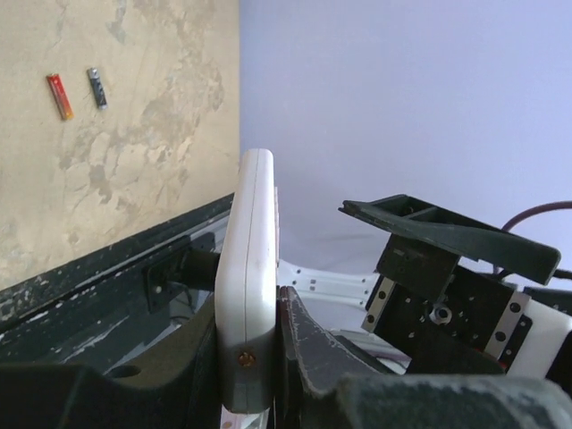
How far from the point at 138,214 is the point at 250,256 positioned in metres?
0.442

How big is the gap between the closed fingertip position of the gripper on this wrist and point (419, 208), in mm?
160

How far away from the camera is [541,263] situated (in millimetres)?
220

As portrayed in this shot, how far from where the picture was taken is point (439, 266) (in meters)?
0.254

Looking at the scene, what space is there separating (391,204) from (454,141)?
0.541 meters

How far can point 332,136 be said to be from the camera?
2.584 feet

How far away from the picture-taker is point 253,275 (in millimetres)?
99

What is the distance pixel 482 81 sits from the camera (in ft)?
2.252

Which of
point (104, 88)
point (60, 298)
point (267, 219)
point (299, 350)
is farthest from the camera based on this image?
point (104, 88)

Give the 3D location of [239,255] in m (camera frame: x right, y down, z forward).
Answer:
(-0.013, 0.011, 0.105)

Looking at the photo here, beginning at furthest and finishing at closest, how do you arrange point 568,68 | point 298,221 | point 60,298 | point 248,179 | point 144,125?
point 298,221
point 568,68
point 144,125
point 60,298
point 248,179

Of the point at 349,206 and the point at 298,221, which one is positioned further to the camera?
the point at 298,221

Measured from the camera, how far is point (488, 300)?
0.802 feet

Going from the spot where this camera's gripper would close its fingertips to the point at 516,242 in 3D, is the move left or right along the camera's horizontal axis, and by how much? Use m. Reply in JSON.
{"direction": "right", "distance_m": 0.146}

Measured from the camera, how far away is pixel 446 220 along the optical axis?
10.00 inches

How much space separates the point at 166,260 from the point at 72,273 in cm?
16.1

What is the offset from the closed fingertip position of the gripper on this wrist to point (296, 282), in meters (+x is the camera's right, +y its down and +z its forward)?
(0.027, 0.075, 0.415)

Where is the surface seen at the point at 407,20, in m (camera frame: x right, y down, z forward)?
(0.220, -0.352, 0.699)

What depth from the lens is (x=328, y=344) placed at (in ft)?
0.268

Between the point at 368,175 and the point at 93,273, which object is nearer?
the point at 93,273

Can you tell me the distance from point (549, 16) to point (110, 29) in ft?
2.209

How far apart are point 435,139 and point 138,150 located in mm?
533

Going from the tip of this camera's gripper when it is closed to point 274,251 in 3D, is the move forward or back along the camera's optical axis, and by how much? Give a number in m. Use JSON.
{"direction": "back", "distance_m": 0.035}

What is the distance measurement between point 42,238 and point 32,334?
9.4 centimetres

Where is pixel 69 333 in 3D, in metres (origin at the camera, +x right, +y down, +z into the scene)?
(-0.234, 0.129, 0.403)

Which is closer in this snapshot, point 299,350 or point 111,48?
point 299,350

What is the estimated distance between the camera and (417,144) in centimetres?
74.2
